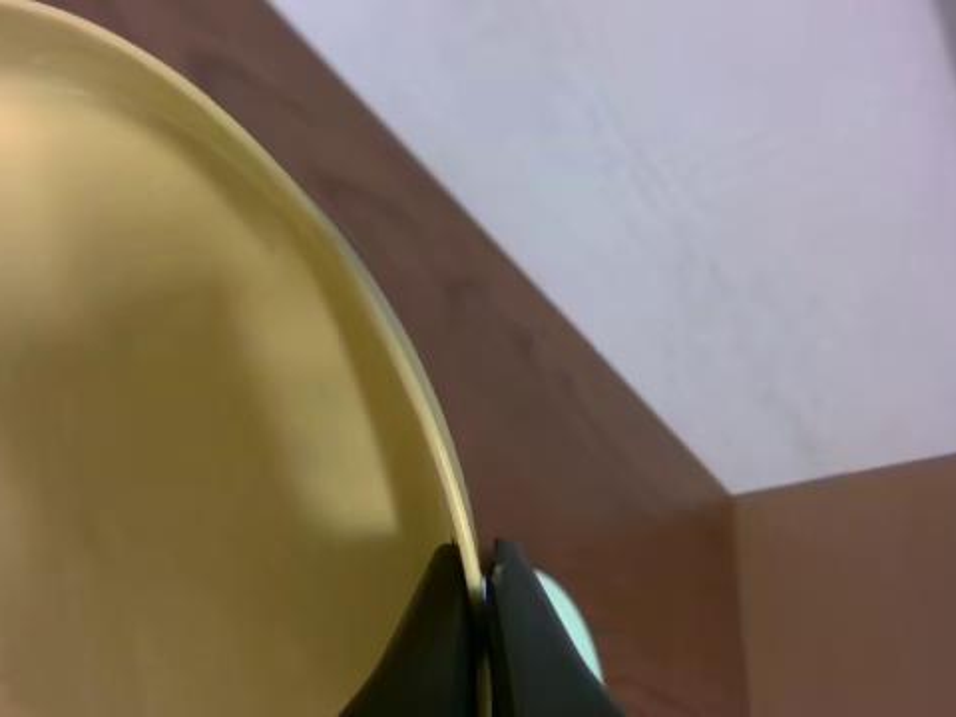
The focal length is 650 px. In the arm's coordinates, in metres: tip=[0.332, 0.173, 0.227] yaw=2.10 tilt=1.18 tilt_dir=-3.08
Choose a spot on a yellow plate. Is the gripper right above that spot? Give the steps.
Yellow plate: pixel (150, 496)
Spot straight below the gripper: (322, 616)
Offset right in the image ≈ -0.024 m
Offset up in the image ≈ 0.022 m
Image right, in the arm's axes = (cos(yaw), sin(yaw)) = (cos(2.10), sin(2.10)) = (-0.505, 0.863)
Image up, in the arm's axes = (-sin(yaw), cos(yaw)) = (-0.863, -0.505)
Move = offset right × image right + offset up × image up = -0.024 × (-0.505, 0.863) + 0.022 × (-0.863, -0.505) = (-0.007, -0.032) m
New position = tip + move = (0.332, 0.173) + (-0.007, -0.032) = (0.325, 0.141) m
Distance to move = √((-0.007)² + (-0.032)²) = 0.033 m
Lined up (within 0.02 m)? 0.033 ≥ 0.02, so no
